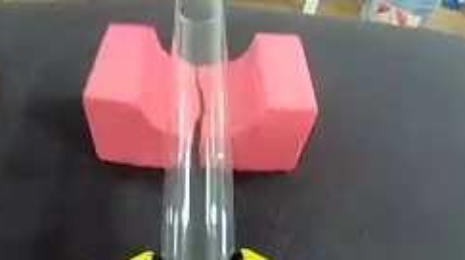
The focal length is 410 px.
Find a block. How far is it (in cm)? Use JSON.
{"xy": [129, 92], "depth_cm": 14.0}
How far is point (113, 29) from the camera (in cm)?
15.8
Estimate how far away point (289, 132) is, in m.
0.15
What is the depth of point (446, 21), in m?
1.64
